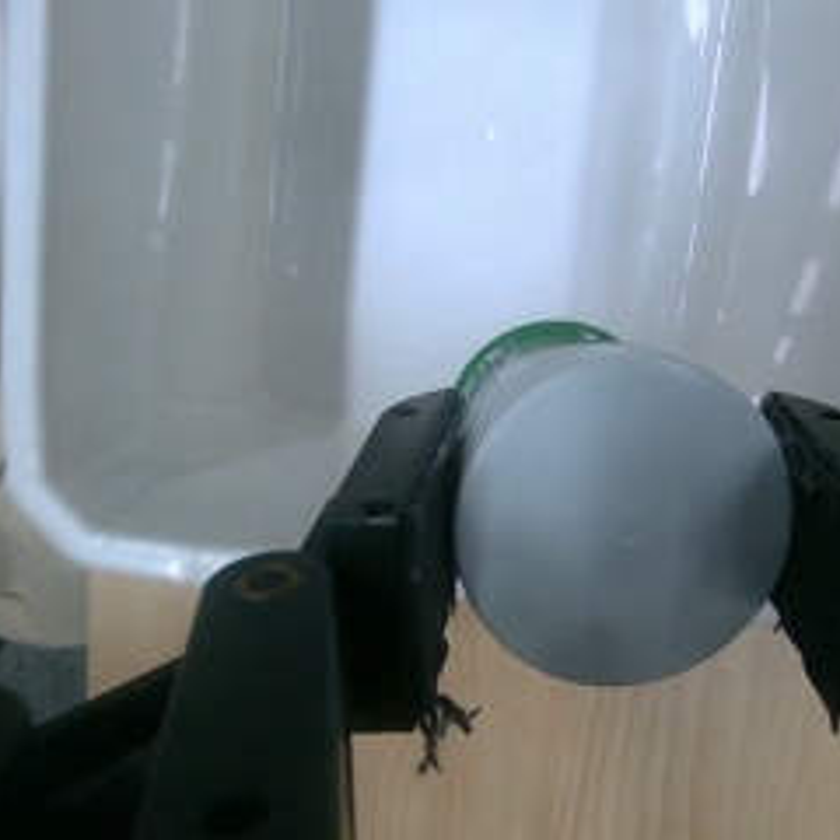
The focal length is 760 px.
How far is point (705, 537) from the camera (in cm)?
8.9
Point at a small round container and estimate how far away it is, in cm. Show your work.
Pixel: (614, 526)
Opposite edges: (623, 344), (623, 684)
Size in the image = 684 - 344 = 340 px
True size ≈ 4.0 cm
Distance = focal length · true size / size in the image = 760 · 4.0 / 340 = 8.9 cm
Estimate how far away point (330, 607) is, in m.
0.067
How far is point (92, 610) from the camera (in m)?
0.275
